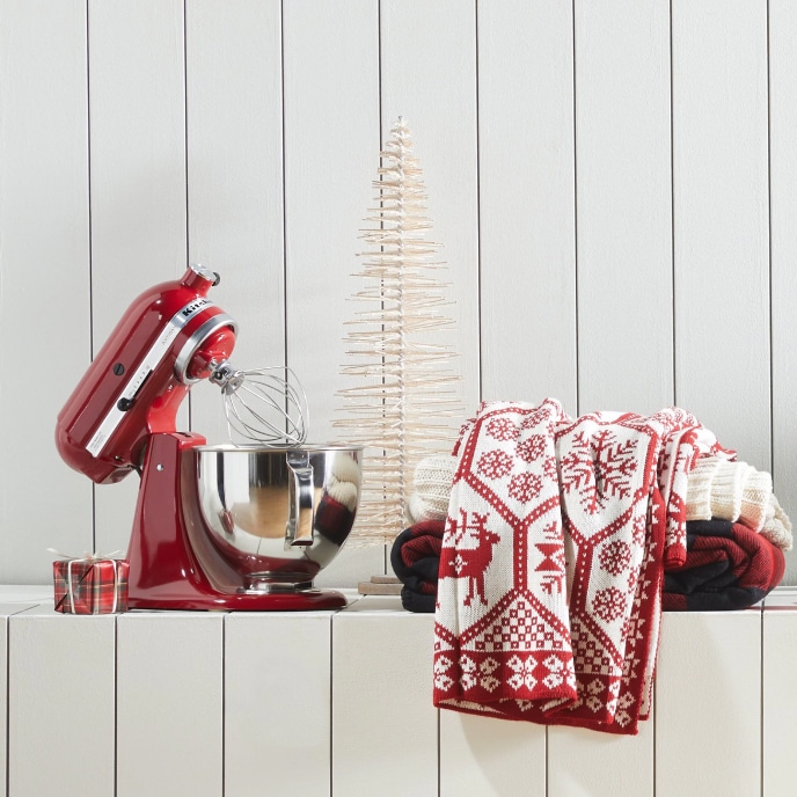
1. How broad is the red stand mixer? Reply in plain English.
I'd say 0.9 ft.
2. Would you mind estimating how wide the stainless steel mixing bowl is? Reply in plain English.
I'd estimate 0.8 ft.
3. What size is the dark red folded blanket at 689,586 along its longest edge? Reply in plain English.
It's about 1.6 ft long.
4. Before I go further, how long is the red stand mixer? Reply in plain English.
About 1.5 ft.
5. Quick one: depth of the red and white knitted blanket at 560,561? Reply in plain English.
6.3 ft or so.
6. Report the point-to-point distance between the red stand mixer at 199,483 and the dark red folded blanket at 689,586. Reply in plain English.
2.2 ft
